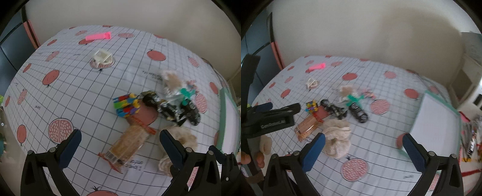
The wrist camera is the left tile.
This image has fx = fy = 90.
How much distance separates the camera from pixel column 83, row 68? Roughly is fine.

Approximately 0.26 meters.

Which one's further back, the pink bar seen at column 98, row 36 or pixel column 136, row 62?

The pink bar seen at column 98, row 36.

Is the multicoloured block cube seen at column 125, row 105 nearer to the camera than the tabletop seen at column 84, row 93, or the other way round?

The multicoloured block cube.

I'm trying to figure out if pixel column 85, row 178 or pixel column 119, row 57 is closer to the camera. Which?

Pixel column 85, row 178.

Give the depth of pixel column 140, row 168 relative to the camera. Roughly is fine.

Approximately 0.15 meters.

